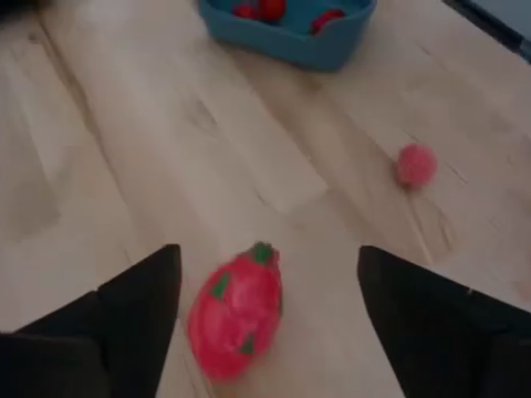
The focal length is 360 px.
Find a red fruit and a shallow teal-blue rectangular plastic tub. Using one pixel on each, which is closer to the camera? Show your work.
Red fruit: at (235, 311), depth ≈ 18.2 cm
Shallow teal-blue rectangular plastic tub: at (321, 51), depth ≈ 27.6 cm
Compare the depths: 18.2 < 27.6
Closer to the camera: red fruit
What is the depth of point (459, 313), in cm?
6.5
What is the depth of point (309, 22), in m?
0.33
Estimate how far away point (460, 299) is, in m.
0.07
